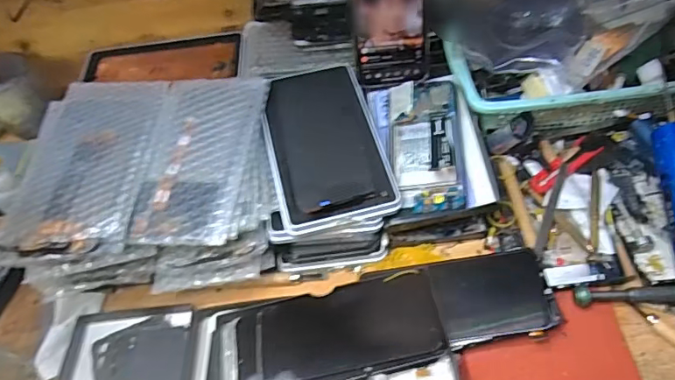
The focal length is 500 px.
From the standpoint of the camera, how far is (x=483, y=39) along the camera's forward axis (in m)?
0.51

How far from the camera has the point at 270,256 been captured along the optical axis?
47.0 cm

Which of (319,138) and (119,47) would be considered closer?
(319,138)

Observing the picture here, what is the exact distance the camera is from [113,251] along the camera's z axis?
1.327 feet

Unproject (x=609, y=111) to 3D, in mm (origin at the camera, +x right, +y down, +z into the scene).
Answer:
(277, -80, 482)

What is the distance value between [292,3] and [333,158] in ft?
0.51

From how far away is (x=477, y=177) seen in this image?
46.2cm

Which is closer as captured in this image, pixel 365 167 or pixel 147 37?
pixel 365 167

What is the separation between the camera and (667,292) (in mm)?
386

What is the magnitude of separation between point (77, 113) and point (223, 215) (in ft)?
0.58

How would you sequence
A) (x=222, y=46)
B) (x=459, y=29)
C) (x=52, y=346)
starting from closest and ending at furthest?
(x=52, y=346) → (x=459, y=29) → (x=222, y=46)

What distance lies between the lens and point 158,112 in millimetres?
470

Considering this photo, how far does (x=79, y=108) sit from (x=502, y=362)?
42.8cm

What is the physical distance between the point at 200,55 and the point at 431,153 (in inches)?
11.88

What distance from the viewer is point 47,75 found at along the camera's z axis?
2.060 feet

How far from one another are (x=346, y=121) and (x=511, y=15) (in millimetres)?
211

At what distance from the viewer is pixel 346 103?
1.659 ft

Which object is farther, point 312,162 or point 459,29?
point 459,29

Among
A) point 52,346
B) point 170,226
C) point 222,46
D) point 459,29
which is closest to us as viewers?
point 170,226

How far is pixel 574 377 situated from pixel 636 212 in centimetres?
17.1

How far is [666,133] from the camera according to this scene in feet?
1.38

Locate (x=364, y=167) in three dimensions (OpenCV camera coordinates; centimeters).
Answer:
(2.7, -2.1, 47.1)

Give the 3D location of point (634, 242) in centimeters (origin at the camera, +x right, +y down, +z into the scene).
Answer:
(26.7, 4.8, 42.6)
